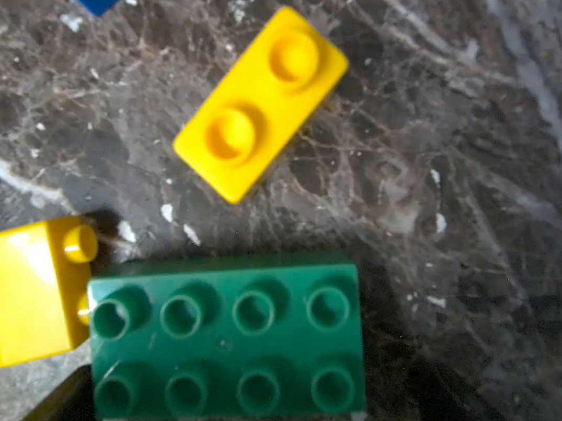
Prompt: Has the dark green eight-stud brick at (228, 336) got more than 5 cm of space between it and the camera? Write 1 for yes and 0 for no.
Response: 1

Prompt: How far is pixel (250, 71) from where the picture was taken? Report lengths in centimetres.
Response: 6.1 cm, roughly.

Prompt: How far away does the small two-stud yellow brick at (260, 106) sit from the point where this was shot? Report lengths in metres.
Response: I'd estimate 0.061 m.

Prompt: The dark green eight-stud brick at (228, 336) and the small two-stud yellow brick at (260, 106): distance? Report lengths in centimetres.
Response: Looks like 5.0 cm.

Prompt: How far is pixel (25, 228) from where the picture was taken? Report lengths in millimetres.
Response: Close to 85 mm.

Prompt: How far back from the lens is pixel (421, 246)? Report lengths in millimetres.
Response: Roughly 103 mm from the viewpoint.

